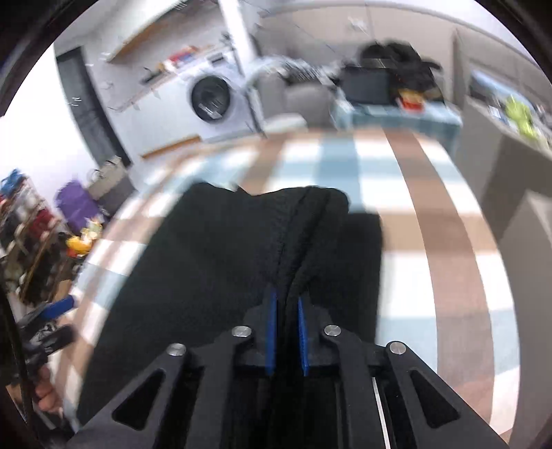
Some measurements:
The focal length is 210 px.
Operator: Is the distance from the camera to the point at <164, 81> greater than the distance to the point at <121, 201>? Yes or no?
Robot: Yes
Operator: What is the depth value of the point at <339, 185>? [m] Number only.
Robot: 0.26
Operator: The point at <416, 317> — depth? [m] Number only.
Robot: 0.14
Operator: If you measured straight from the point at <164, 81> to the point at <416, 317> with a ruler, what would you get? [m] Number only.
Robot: 2.72
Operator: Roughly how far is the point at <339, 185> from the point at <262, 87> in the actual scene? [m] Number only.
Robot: 1.55
